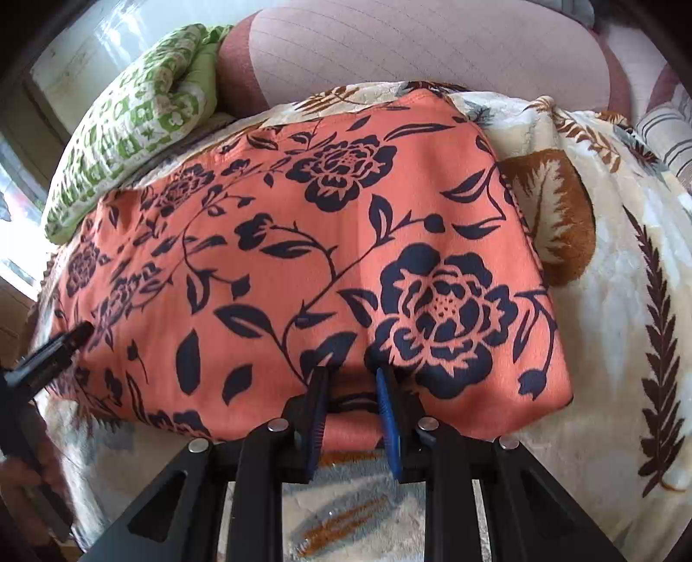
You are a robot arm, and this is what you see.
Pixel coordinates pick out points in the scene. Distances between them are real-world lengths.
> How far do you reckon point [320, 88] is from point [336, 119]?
roughly 20 cm
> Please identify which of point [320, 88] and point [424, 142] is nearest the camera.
point [424, 142]
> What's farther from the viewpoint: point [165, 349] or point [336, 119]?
point [336, 119]
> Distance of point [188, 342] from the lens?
roughly 12 cm
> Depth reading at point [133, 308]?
roughly 14 cm
